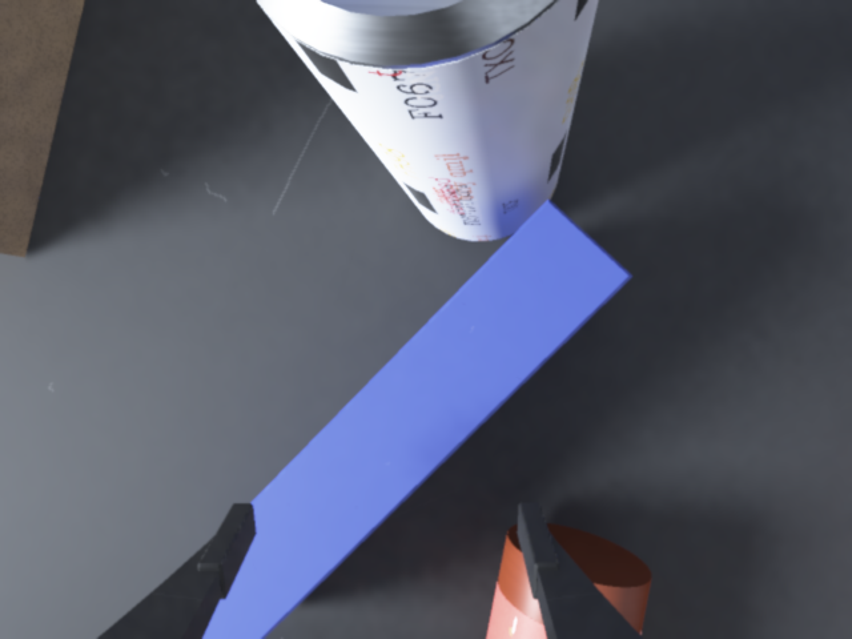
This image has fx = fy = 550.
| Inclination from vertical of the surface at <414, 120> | 0° |
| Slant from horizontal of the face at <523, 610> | 40° |
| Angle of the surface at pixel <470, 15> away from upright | 45° |
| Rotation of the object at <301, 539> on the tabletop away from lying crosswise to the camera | 45° |
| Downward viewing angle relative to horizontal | 80° |
